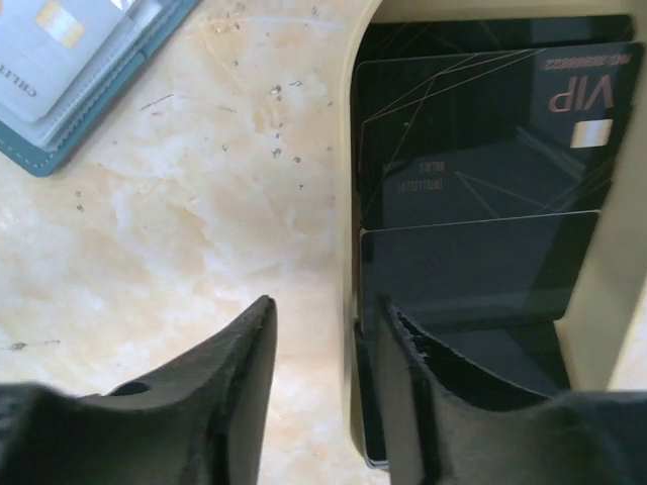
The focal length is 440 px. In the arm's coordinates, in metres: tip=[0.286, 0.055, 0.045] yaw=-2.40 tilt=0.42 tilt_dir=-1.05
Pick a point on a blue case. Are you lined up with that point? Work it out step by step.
Blue case: at (39, 162)
Spot straight below the gripper: (318, 262)
Offset right in the image ≈ -0.093 m
Offset up in the image ≈ 0.045 m
Image right, in the arm's axes = (cos(yaw), sin(yaw)) = (cos(-2.40), sin(-2.40)) = (-0.737, -0.675)
Image up, in the arm's axes = (-sin(yaw), cos(yaw)) = (0.675, -0.737)
Move = offset right × image right + offset up × image up = -0.093 × (-0.737, -0.675) + 0.045 × (0.675, -0.737) = (0.099, 0.030) m
New position = tip + move = (0.286, 0.055) + (0.099, 0.030) = (0.385, 0.085) m
Distance to move = √(0.099² + 0.030²) = 0.103 m
Lined up (within 0.02 m)? 0.103 ≥ 0.02, so no
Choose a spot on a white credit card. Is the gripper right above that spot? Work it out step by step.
White credit card: at (21, 44)
Spot straight below the gripper: (318, 262)
Offset right in the image ≈ -0.086 m
Offset up in the image ≈ 0.081 m
Image right, in the arm's axes = (cos(yaw), sin(yaw)) = (cos(-2.40), sin(-2.40)) = (-0.737, -0.675)
Image up, in the arm's axes = (-sin(yaw), cos(yaw)) = (0.675, -0.737)
Move = offset right × image right + offset up × image up = -0.086 × (-0.737, -0.675) + 0.081 × (0.675, -0.737) = (0.118, -0.002) m
New position = tip + move = (0.286, 0.055) + (0.118, -0.002) = (0.404, 0.053) m
Distance to move = √(0.118² + (-0.002)²) = 0.118 m
Lined up (within 0.02 m)? 0.118 ≥ 0.02, so no
